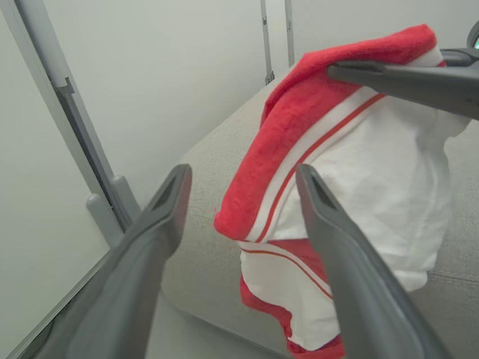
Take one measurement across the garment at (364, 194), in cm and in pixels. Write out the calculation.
Real size ≈ 12.8 cm
Edges: (251, 144), (445, 230)
Size in the image = sqrt((445 - 251)^2 + (230 - 144)^2) = 212 px
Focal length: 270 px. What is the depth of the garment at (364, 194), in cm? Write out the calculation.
Depth = focal length * real size / size in the image = 270 * 12.8 / 212 = 16.3 cm
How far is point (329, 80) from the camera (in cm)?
16.0
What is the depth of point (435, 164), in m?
0.16
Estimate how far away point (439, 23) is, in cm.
109.7
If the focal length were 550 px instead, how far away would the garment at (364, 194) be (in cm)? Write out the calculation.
Depth = focal length * real size / size in the image = 550 * 12.8 / 212 = 33.2 cm
